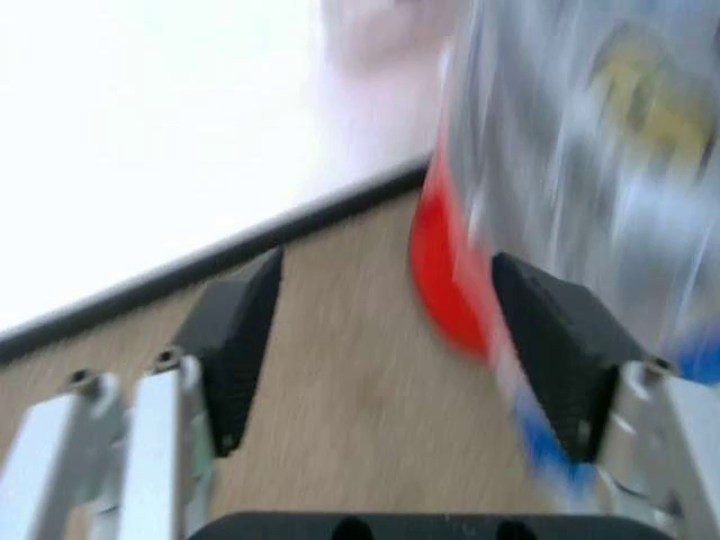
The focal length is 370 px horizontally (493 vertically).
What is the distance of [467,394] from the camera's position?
20.22 inches

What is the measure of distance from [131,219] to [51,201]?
0.269 ft

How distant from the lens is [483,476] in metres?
0.470

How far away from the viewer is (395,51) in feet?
1.409

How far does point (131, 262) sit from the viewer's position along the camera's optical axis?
52.1cm

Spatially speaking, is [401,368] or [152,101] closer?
[152,101]

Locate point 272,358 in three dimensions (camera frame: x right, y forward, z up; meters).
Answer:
(-0.129, 0.550, -0.097)

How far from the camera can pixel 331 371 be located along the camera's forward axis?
0.538m

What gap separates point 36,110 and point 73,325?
0.281 m

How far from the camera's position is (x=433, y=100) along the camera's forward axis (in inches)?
20.20

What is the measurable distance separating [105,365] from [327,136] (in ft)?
1.362

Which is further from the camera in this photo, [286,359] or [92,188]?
[286,359]

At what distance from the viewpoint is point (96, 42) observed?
13.62 inches

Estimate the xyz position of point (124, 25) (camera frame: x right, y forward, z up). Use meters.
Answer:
(-0.224, 0.345, 0.176)

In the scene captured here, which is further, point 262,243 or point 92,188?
point 262,243

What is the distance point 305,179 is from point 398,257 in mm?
182

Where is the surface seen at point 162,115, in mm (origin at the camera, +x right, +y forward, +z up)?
(-222, 410, 133)

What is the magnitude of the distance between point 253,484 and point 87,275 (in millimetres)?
320

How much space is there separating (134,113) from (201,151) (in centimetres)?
7.8

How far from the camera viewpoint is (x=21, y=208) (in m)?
0.421

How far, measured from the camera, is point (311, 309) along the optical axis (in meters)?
0.580
